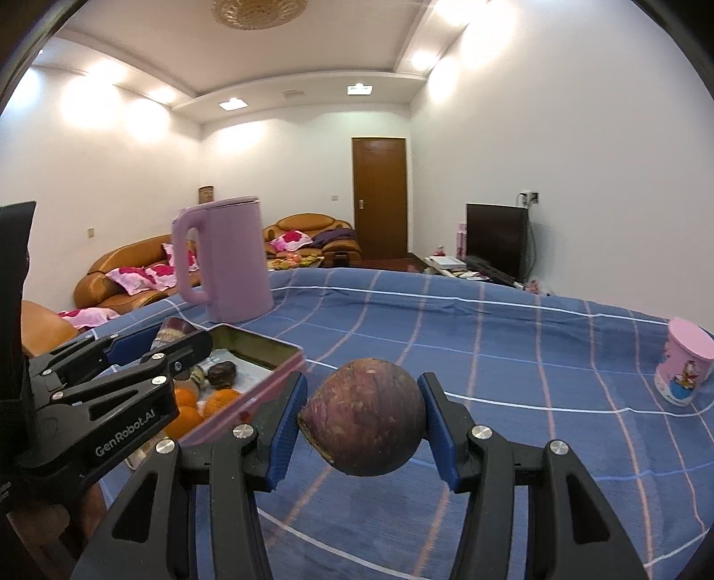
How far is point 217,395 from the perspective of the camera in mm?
206

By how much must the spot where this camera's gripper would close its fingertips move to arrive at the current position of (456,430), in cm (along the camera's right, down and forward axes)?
(2.9, 0.2, -5.3)

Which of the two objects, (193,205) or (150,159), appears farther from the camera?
(193,205)

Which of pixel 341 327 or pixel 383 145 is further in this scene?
pixel 383 145

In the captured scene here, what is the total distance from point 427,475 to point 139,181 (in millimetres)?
3855

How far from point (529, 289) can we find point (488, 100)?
1538mm

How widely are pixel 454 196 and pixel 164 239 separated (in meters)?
3.382

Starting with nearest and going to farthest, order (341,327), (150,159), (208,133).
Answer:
(341,327), (150,159), (208,133)

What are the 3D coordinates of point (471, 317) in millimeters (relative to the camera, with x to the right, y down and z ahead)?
(159, 16, 368)

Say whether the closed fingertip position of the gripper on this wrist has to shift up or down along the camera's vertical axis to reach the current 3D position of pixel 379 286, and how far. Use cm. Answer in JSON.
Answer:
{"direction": "up", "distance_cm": 7.0}

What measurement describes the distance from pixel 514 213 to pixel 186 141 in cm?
460.4

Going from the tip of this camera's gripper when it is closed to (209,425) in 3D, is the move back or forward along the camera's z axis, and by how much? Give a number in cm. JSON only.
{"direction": "forward", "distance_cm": 3.5}

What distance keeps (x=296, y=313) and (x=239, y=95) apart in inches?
164.61

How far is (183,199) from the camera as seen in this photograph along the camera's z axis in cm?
333.5

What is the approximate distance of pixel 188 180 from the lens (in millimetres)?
3400

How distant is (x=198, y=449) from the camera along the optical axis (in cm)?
6.6

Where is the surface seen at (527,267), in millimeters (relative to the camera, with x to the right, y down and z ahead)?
(1037, -242, 1465)

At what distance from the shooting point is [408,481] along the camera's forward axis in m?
0.167

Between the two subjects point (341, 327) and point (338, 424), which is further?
point (341, 327)

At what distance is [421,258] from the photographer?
4.026 meters

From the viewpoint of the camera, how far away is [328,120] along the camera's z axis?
144.34 inches

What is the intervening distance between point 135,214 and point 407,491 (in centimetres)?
367.9

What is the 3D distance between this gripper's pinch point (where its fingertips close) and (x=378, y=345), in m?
0.233

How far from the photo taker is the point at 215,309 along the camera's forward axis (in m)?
0.435

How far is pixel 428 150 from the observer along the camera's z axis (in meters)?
3.156

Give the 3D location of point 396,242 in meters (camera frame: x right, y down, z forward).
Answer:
(0.598, -1.067, 4.470)

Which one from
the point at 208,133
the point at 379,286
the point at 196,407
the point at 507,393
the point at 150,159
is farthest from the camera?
the point at 208,133
